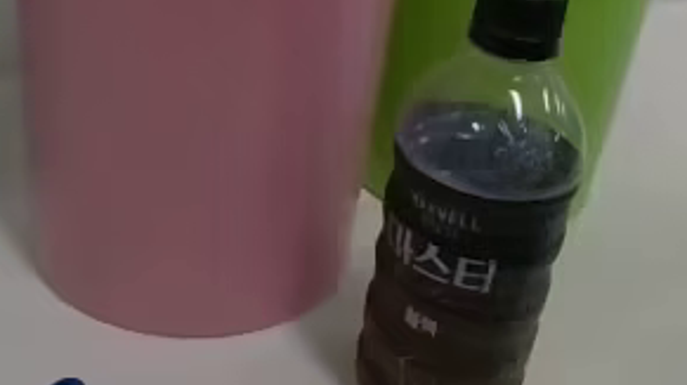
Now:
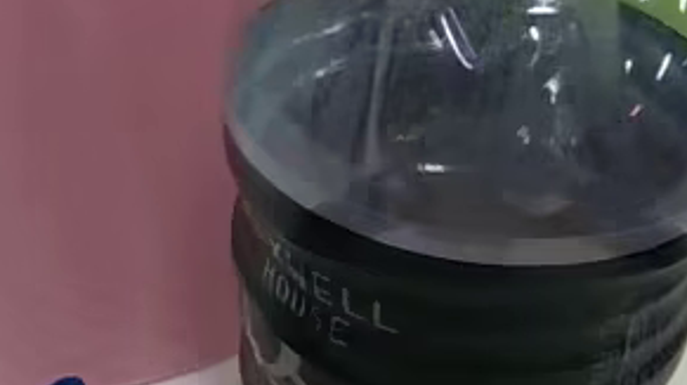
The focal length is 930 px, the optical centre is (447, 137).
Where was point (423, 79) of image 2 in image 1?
[488, 145]
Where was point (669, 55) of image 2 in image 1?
[557, 133]
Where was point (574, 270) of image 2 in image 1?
[536, 202]
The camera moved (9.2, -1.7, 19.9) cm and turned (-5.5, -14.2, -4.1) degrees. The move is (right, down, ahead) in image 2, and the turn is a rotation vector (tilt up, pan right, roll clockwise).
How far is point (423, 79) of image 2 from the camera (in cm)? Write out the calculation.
Match in image 1: (488, 145)
Lens distortion: small
With the camera's turn undone = (488, 145) rotated by (5.5, 14.2, 4.1) degrees = (730, 65)
Parallax in x = 730 − 423 = 307 px
Pixels from centre = 730 − 447 = 283 px
Depth = (focal length × move right − pixels from centre × move ahead) ÷ parallax = (930 × 9.2 − 283 × 19.9) ÷ 307 = (8556 − 5631.7) ÷ 307 = 2924.3 ÷ 307 = 9.5 cm
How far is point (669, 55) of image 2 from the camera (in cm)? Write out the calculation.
Match in image 1: (557, 133)
Lens distortion: small
With the camera's turn undone = (557, 133) rotated by (5.5, 14.2, 4.1) degrees = (807, 57)
Parallax in x = 807 − 669 = 138 px
Pixels from centre = 807 − 447 = 360 px
Depth = (focal length × move right − pixels from centre × move ahead) ÷ parallax = (930 × 9.2 − 360 × 19.9) ÷ 138 = (8556 − 7164) ÷ 138 = 1392 ÷ 138 = 10.1 cm
